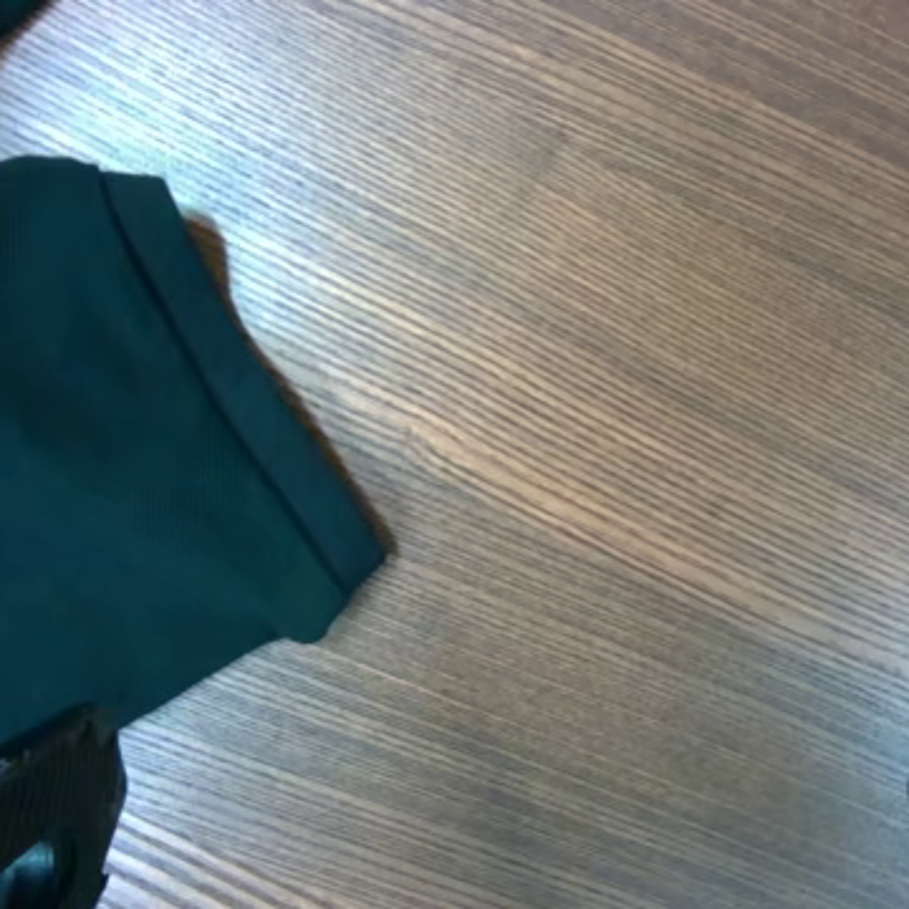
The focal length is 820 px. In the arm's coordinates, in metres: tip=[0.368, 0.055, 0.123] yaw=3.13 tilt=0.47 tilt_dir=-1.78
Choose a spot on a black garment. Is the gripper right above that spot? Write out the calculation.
Black garment: at (36, 513)
Going straight down, the gripper lands at: (473, 576)
Offset right in the image ≈ -0.112 m
Offset up in the image ≈ 0.019 m
Image right, in the arm's axes = (cos(yaw), sin(yaw)) = (cos(3.13), sin(3.13)) = (-1.000, 0.012)
Image up, in the arm's axes = (-sin(yaw), cos(yaw)) = (-0.012, -1.000)
Move = offset right × image right + offset up × image up = -0.112 × (-1.000, 0.012) + 0.019 × (-0.012, -1.000) = (0.112, -0.020) m
Goal = tip + move = (0.368, 0.055) + (0.112, -0.020) = (0.480, 0.035) m
Distance to move = √(0.112² + (-0.020)²) = 0.114 m
Lined up (within 0.02 m)? 0.114 ≥ 0.02, so no
